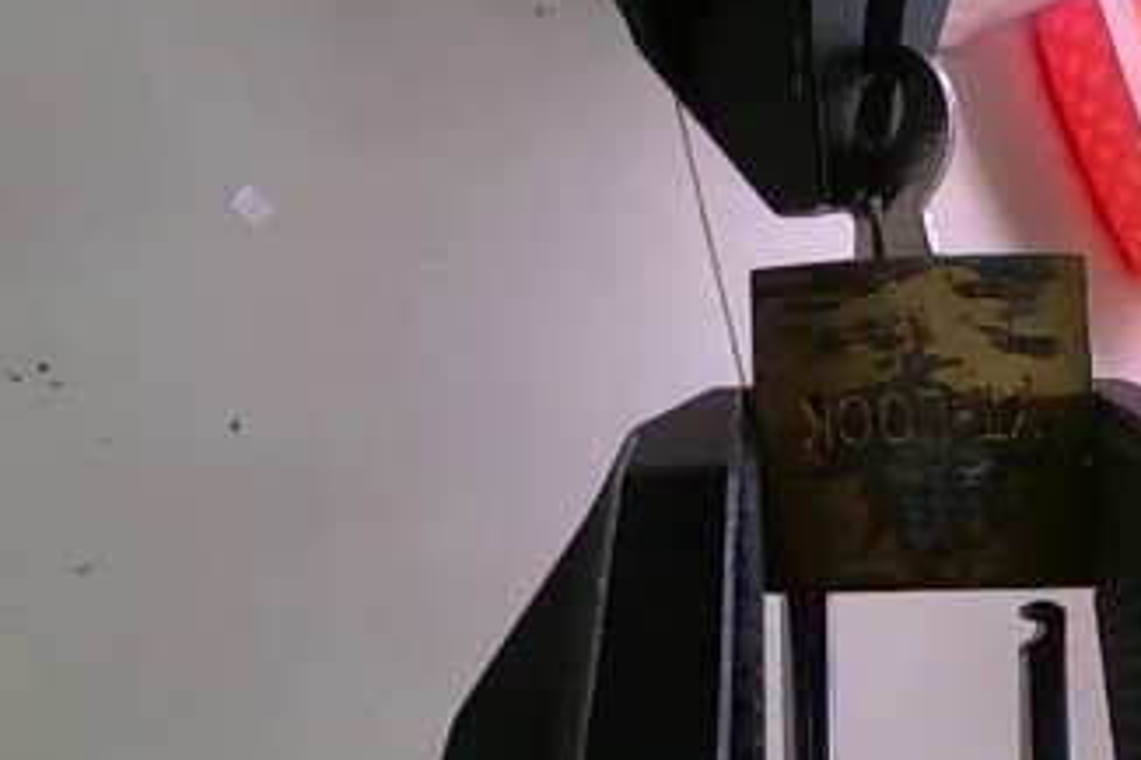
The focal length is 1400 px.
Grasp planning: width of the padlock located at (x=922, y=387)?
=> 2 cm
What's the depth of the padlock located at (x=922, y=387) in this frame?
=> 9 cm
